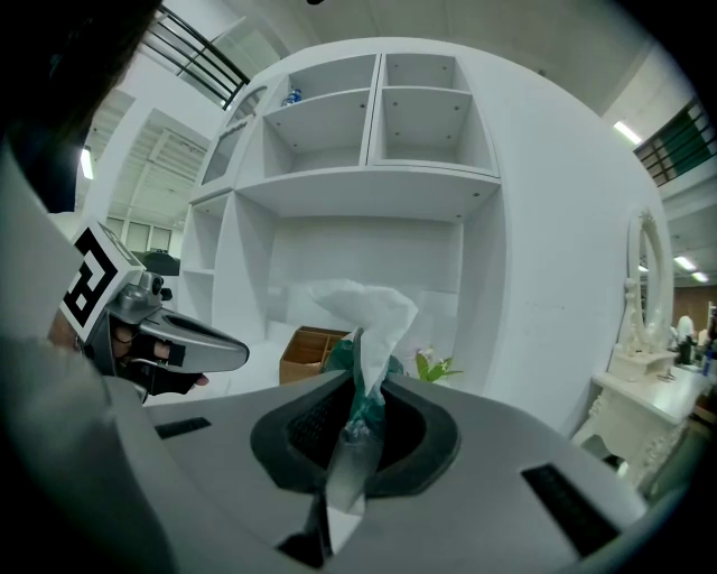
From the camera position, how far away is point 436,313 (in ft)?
1.65

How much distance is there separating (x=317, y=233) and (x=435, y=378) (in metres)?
0.58

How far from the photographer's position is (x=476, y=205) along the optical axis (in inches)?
14.24

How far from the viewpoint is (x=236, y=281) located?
0.47m

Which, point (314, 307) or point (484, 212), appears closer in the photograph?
point (484, 212)

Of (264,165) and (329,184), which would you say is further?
(264,165)

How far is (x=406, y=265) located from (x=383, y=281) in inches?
3.58

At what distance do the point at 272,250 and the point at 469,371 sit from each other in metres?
0.78

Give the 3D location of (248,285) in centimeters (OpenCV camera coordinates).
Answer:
(-38.1, -0.3, 51.9)

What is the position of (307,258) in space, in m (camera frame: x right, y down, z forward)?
(-0.194, -0.103, 0.611)

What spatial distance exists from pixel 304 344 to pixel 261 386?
0.16m

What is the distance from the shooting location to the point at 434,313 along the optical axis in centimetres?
50.5

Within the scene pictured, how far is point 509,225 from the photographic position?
9.92 inches

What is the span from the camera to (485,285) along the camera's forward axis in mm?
327

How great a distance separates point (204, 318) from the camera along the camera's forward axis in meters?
0.56

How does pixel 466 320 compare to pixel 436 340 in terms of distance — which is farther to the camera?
pixel 436 340

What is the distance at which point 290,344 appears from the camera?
405 millimetres
